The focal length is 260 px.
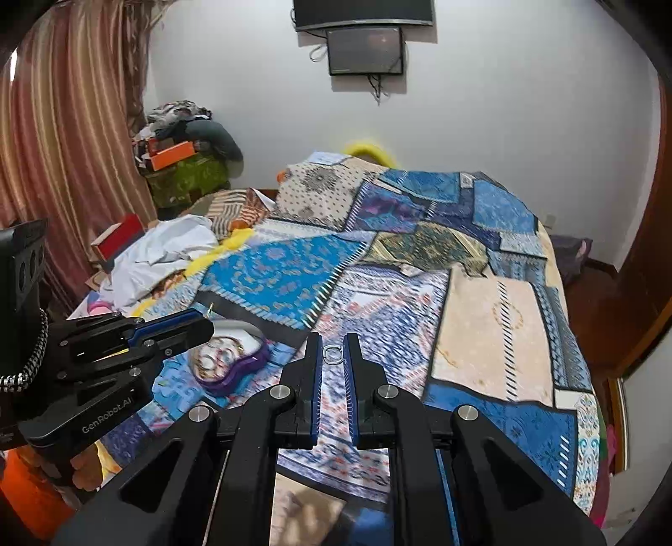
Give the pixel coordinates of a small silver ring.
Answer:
[333,354]

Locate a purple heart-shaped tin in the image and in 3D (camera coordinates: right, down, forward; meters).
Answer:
(229, 356), at (-0.116, 0.094, 0.284)

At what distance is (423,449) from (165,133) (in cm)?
180.7

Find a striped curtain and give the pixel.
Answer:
(62, 146)

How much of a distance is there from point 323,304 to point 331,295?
0.79 inches

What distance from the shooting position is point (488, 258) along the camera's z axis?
424 mm

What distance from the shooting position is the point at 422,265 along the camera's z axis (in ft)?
1.436

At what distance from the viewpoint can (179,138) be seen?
1.242 metres

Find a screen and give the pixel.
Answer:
(366,50)

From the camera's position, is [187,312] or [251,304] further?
[251,304]

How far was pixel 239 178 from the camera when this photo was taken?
1.760 meters

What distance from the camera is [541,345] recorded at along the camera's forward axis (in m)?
0.244

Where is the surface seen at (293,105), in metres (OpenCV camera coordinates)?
(-0.205, -1.036, 1.303)

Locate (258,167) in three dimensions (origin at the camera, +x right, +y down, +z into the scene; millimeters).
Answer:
(-481, -771, 1657)

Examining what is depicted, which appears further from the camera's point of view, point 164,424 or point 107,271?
point 107,271

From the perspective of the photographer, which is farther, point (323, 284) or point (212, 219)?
point (212, 219)

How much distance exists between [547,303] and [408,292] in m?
0.247

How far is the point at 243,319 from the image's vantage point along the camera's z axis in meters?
0.357

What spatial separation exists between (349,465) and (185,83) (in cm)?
223.5

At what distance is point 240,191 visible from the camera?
3.582 ft

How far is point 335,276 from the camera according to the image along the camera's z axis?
40.2 centimetres
